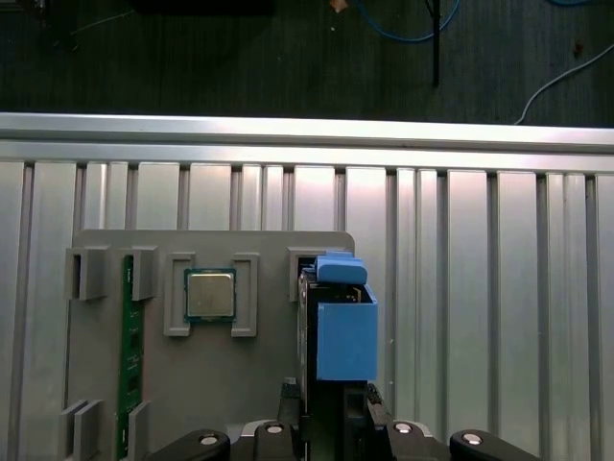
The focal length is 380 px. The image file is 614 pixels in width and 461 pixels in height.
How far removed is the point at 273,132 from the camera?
0.29 metres

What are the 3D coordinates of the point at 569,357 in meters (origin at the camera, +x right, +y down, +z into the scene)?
(0.201, 0.094, 0.288)

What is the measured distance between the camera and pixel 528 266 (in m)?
0.29

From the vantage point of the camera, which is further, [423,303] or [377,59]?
[377,59]

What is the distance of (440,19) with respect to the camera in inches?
45.02

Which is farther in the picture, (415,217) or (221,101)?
(221,101)

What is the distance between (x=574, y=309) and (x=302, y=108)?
3.142 ft

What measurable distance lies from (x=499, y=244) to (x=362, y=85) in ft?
3.10

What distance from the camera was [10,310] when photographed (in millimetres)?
279

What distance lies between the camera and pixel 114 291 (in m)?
0.27

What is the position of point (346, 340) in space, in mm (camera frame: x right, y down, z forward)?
(13, 36, 128)

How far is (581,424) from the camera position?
0.28 meters

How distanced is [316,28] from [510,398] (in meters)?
1.13

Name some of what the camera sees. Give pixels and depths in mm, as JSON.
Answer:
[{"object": "square chip", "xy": [208, 292], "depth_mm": 263}, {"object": "green memory stick", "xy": [125, 355], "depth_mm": 249}, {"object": "blue rail", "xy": [345, 337], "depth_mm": 128}]

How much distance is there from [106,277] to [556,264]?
33.9 cm

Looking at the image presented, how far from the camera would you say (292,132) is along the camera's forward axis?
0.29 m

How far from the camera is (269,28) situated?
3.702ft

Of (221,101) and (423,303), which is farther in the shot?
(221,101)
